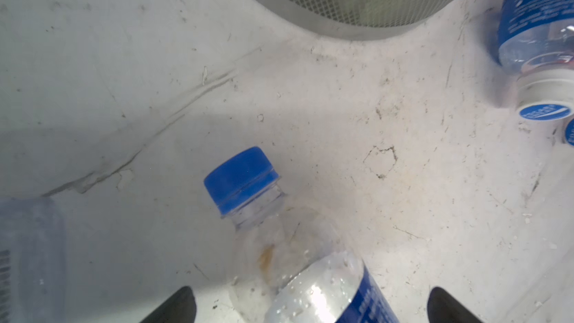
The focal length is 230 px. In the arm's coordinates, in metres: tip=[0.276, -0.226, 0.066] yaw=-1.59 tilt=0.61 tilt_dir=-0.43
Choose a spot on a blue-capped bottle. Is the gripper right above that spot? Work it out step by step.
Blue-capped bottle: pixel (311, 287)
Where the gripper would land: (314, 300)
Gap right in the image ~ -0.003 m
Gap up in the image ~ 0.008 m
Image right, in the arm's axes = (cos(yaw), sin(yaw)) = (cos(-1.59), sin(-1.59)) = (-0.019, -1.000)
Image up, in the arm's axes = (-sin(yaw), cos(yaw)) = (1.000, -0.019)
Move = gap right * image right + gap up * image up = -0.003 * (-0.019, -1.000) + 0.008 * (1.000, -0.019) = (0.008, 0.003) m
Goal = tip + move = (0.276, -0.226) + (0.008, 0.003) = (0.284, -0.223) m
Distance to move = sqrt(0.008**2 + 0.003**2) = 0.009 m
Lined up (within 0.02 m)? 0.009 < 0.02, so yes
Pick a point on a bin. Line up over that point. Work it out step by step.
Bin: pixel (365, 1)
Where the gripper would land: (314, 300)
Gap right in the image ~ 0.029 m
Gap up in the image ~ 0.133 m
Image right, in the arm's axes = (cos(yaw), sin(yaw)) = (cos(-1.59), sin(-1.59)) = (-0.019, -1.000)
Image up, in the arm's axes = (-sin(yaw), cos(yaw)) = (1.000, -0.019)
Move = gap right * image right + gap up * image up = 0.029 * (-0.019, -1.000) + 0.133 * (1.000, -0.019) = (0.132, -0.032) m
Goal = tip + move = (0.276, -0.226) + (0.132, -0.032) = (0.408, -0.258) m
Distance to move = sqrt(0.132**2 + (-0.032)**2) = 0.136 m
Lined up before moving (within 0.02 m)? 0.136 >= 0.02, so no
